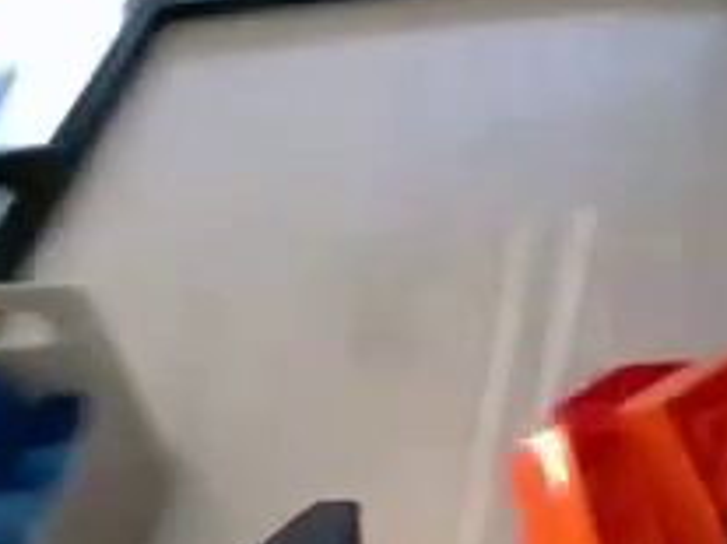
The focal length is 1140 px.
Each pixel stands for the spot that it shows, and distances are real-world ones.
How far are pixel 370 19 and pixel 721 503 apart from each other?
43.0cm

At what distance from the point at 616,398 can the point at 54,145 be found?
393mm

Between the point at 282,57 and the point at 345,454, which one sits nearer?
the point at 345,454

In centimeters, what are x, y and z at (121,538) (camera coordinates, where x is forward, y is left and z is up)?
(41.8, 8.9, -9.9)

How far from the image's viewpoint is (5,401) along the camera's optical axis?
1.482 ft

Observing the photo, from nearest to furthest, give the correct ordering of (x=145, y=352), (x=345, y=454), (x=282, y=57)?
(x=345, y=454), (x=145, y=352), (x=282, y=57)

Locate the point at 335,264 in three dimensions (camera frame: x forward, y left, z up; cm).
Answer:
(51.0, 1.2, 0.2)

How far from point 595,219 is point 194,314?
18.1 centimetres

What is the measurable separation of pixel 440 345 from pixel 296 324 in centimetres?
7.0

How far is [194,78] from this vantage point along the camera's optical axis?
658 mm

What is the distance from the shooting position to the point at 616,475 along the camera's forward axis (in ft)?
0.897

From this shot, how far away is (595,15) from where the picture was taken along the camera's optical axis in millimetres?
584

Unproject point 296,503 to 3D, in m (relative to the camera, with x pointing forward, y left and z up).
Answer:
(0.422, 0.025, -0.087)

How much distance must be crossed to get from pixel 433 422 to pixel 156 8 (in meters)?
0.380

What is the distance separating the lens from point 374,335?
47.1 centimetres

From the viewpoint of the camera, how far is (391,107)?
0.582 meters

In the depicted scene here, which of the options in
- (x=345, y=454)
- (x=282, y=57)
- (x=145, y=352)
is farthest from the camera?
(x=282, y=57)

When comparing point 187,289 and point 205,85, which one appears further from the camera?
point 205,85

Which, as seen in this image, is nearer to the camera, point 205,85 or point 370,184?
point 370,184

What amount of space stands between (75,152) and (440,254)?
235 millimetres

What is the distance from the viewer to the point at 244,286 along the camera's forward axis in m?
0.518

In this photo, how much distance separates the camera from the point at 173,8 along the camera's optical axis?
70.8cm

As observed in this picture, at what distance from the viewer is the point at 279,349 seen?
48.4 centimetres
